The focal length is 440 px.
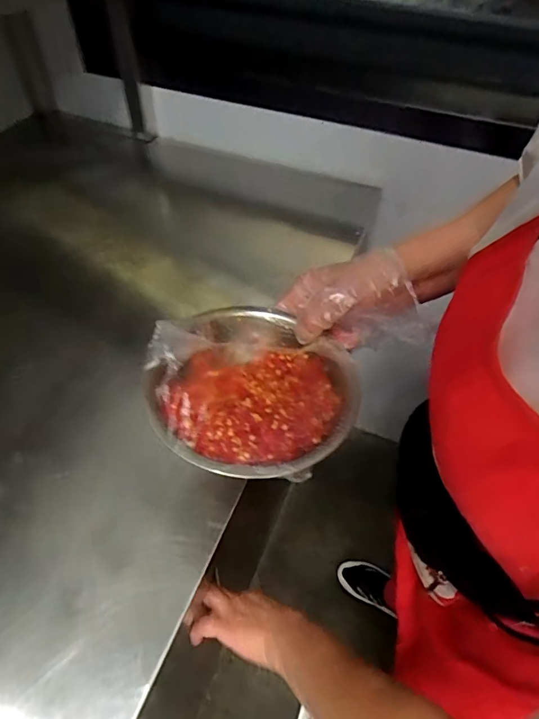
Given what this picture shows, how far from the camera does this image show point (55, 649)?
34.3 centimetres

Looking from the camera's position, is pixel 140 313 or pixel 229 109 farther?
pixel 140 313

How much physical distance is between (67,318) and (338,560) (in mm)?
887

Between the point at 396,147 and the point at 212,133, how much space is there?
0.442 metres

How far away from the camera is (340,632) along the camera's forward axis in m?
1.001

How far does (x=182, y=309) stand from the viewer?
1.170 meters

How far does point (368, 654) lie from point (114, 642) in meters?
0.819

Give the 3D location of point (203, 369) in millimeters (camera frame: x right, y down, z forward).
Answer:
(-56, 8, 371)

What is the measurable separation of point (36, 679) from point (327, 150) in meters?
0.970

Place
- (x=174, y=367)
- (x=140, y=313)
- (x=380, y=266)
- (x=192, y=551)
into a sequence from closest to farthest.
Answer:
(x=174, y=367) → (x=380, y=266) → (x=192, y=551) → (x=140, y=313)

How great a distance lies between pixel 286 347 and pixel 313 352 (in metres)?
0.024

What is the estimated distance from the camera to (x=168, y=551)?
15.71 inches

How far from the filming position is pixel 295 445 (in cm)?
30.8

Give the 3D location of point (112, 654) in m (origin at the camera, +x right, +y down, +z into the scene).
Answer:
(-0.124, 0.234, 0.347)

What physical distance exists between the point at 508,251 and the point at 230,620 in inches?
16.51

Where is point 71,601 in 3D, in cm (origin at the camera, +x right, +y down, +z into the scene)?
(-16.4, 20.1, 36.2)

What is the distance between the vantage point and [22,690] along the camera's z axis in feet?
1.071

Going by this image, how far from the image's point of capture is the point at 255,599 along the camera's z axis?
47.2cm

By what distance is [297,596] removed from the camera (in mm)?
1042

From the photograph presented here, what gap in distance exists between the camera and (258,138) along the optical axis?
90.1 centimetres

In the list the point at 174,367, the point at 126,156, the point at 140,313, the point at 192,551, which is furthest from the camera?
the point at 140,313

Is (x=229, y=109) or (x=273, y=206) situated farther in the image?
(x=273, y=206)

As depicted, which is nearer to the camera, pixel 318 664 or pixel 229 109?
pixel 318 664
